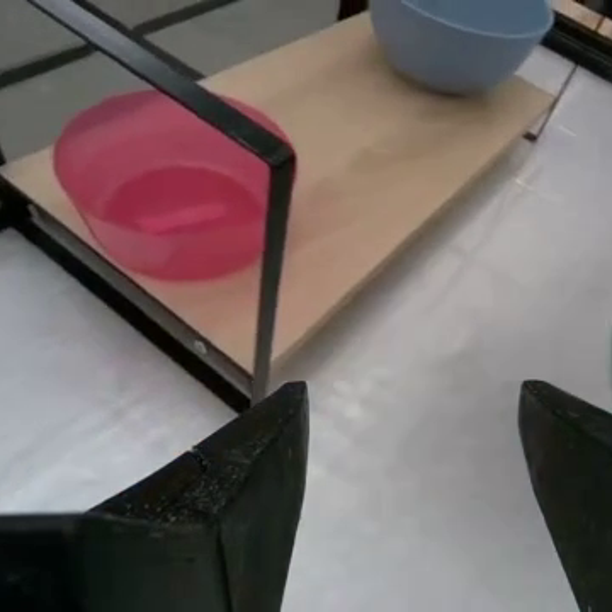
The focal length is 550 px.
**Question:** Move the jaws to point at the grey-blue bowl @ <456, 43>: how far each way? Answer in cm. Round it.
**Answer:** Right by 5 centimetres; up by 10 centimetres

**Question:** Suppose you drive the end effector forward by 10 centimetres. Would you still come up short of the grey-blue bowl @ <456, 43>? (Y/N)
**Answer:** Y

